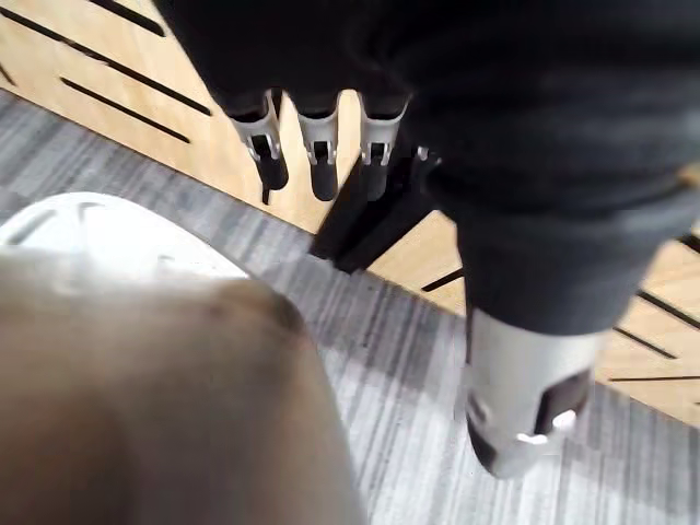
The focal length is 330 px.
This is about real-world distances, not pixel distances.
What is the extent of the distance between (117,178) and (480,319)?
0.852 meters

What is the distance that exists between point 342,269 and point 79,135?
0.635m

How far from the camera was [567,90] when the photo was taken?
0.047 m

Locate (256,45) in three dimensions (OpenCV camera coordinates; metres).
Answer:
(-0.022, -0.049, 0.072)

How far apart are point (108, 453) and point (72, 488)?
0.014 meters

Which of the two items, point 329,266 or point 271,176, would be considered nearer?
point 271,176

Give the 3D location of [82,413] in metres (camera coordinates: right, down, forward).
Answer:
(-0.102, 0.052, 0.121)

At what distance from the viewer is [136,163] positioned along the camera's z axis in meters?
0.721

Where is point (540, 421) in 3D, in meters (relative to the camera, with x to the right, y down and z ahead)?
(0.048, 0.039, 0.087)

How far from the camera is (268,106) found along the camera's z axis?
0.124 m

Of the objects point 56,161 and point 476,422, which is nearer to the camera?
point 476,422

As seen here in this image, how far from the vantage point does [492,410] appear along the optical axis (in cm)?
9.3

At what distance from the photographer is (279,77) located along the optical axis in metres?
0.080

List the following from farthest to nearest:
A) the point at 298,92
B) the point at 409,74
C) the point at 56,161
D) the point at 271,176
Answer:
1. the point at 56,161
2. the point at 271,176
3. the point at 298,92
4. the point at 409,74

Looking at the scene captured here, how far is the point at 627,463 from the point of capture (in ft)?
2.693

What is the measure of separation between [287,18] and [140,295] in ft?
0.602

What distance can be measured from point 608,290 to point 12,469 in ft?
0.544

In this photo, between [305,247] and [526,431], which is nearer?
[526,431]

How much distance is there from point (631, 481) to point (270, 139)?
3.744 feet

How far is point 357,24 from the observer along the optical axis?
61mm

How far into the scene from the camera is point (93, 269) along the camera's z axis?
0.199 metres

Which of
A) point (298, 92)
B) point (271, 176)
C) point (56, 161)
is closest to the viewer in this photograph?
point (298, 92)

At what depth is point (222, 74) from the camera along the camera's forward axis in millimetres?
82
